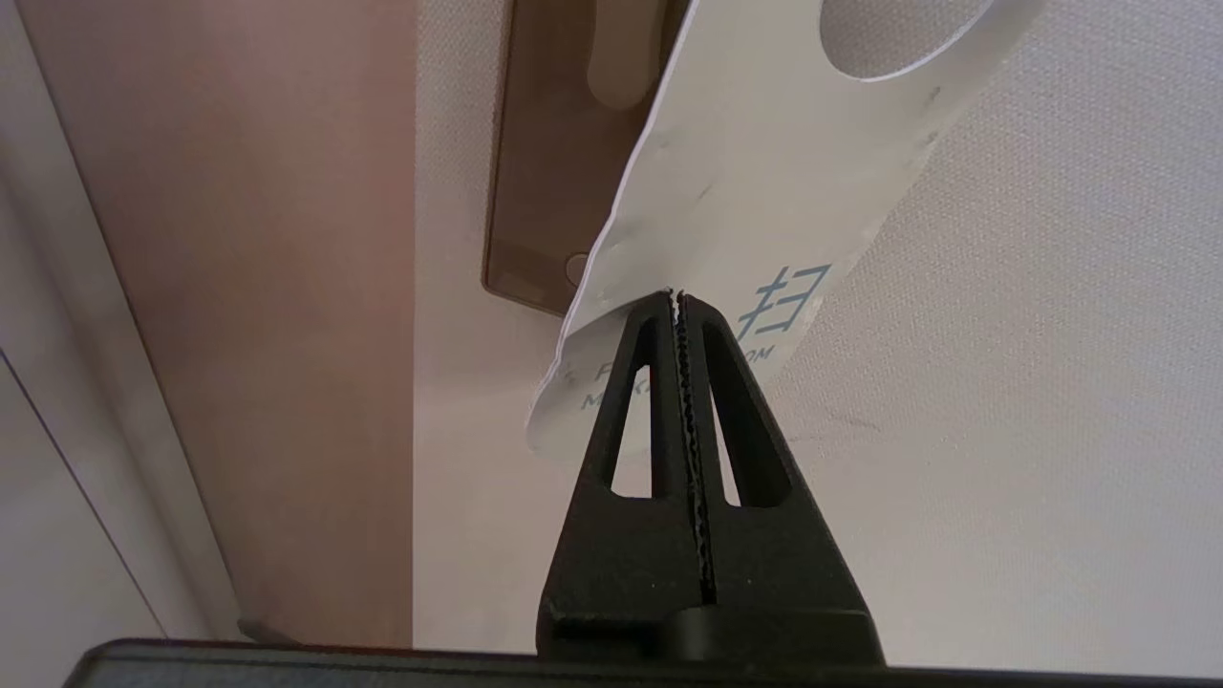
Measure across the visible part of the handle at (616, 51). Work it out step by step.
Actual span ~ 1.8 cm
Edges: (591, 49), (656, 56)
Span in the image = sqrt((656 - 591)**2 + (56 - 49)**2) = 65 px
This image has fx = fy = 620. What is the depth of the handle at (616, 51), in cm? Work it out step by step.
Depth = focal length * actual span / span in the image = 620 * 1.8 / 65 = 17.2 cm
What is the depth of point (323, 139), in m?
0.36
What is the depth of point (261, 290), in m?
0.46
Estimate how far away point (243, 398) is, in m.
0.55
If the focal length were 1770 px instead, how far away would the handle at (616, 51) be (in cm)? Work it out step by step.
Depth = focal length * actual span / span in the image = 1770 * 1.8 / 65 = 49.0 cm
